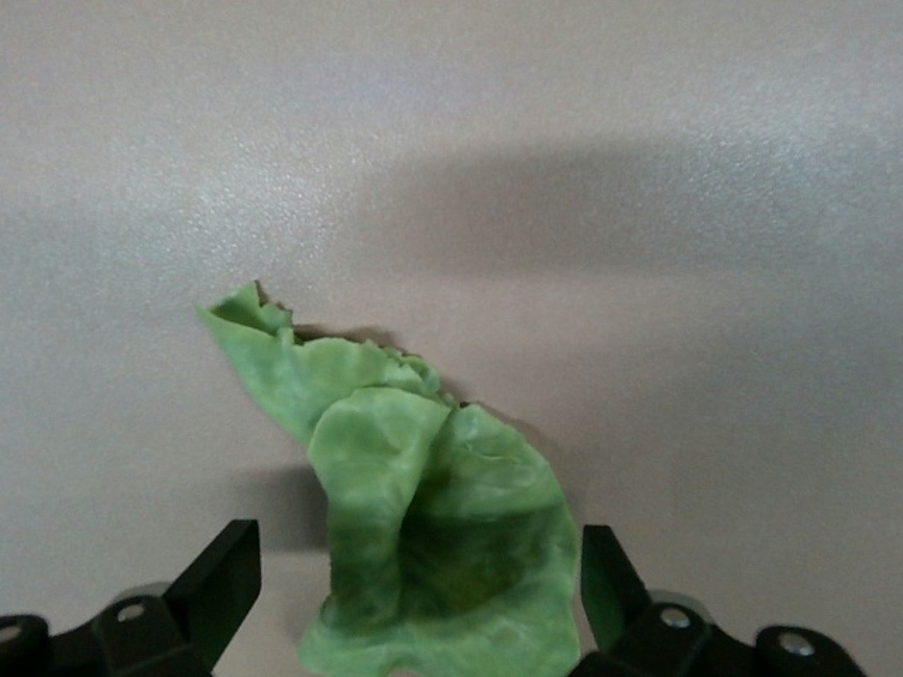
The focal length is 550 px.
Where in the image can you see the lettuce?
(423, 536)
